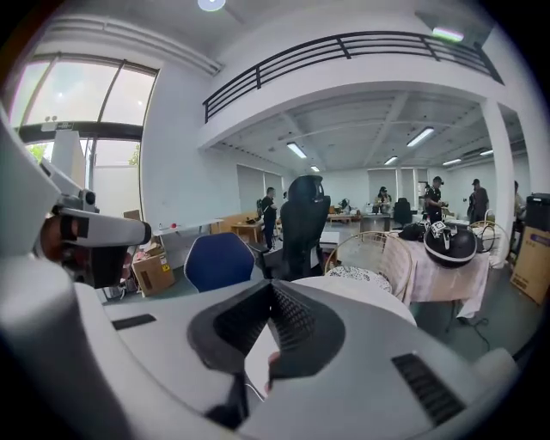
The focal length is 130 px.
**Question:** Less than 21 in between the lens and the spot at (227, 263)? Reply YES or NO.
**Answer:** NO.

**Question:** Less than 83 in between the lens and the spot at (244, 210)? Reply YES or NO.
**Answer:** NO.

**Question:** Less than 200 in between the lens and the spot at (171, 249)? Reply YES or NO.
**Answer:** YES.

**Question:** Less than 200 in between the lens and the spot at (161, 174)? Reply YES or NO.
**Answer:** YES.

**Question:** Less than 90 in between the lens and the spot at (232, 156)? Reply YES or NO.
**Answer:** NO.

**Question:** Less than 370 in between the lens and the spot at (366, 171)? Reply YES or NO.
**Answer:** YES.

